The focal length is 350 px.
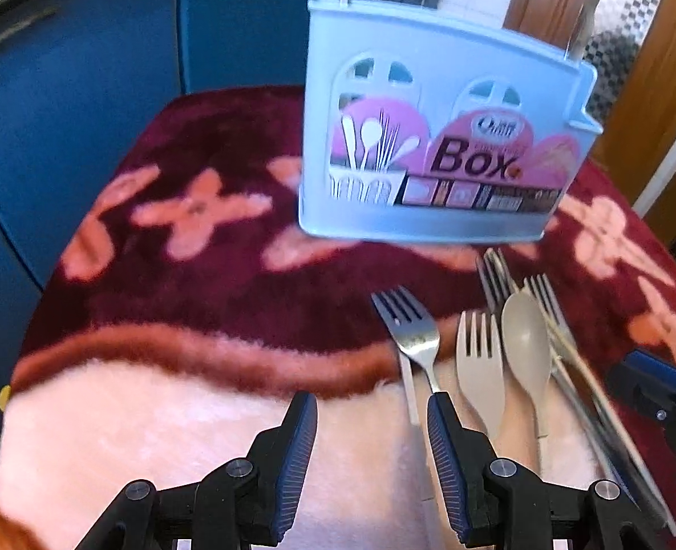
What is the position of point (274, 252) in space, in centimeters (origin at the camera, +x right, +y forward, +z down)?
(-3.9, 21.0, -1.4)

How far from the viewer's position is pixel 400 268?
0.207 m

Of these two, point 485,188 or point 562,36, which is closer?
point 485,188

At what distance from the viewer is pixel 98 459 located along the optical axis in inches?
4.54

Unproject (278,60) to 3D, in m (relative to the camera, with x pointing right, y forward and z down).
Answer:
(-0.146, 0.692, -0.491)

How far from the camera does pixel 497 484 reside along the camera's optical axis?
6.4 cm

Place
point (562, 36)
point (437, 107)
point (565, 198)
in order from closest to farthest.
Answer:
point (437, 107) → point (565, 198) → point (562, 36)

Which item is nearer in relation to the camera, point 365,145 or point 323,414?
point 323,414

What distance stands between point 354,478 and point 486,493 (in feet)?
0.244

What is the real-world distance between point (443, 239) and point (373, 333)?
0.311 feet

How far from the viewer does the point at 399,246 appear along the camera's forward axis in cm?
22.2

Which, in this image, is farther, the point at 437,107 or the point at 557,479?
the point at 437,107

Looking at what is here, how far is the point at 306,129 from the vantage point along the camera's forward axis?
18.2 centimetres

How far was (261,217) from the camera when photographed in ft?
0.770

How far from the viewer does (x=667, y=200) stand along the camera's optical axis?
3.091ft

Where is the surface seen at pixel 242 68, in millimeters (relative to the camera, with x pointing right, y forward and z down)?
(-206, 621, -427)

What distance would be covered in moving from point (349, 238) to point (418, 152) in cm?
7.1

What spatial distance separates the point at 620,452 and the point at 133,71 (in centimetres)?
70.1

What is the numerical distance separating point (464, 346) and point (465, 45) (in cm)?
15.0

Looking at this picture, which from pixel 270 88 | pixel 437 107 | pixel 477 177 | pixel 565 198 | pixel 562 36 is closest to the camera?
pixel 437 107

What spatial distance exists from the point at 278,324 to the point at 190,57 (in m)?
0.574

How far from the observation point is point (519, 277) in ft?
0.689

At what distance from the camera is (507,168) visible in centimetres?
18.9
